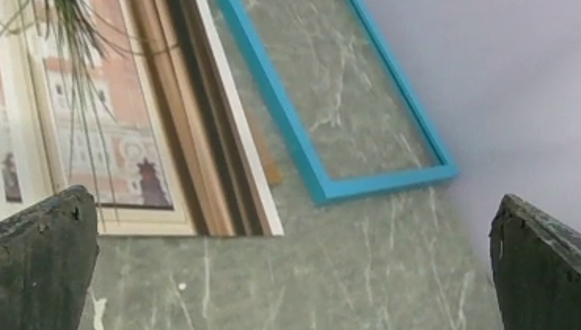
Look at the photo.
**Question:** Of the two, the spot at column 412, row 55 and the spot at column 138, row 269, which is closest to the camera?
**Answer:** the spot at column 138, row 269

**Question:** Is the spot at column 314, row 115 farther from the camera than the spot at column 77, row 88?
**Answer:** yes

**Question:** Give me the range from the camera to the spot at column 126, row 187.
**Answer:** 601 mm

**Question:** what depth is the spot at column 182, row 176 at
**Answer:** 654 mm

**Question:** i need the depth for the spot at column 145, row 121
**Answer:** 655 mm

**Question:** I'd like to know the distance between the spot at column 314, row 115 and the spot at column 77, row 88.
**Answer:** 335 mm

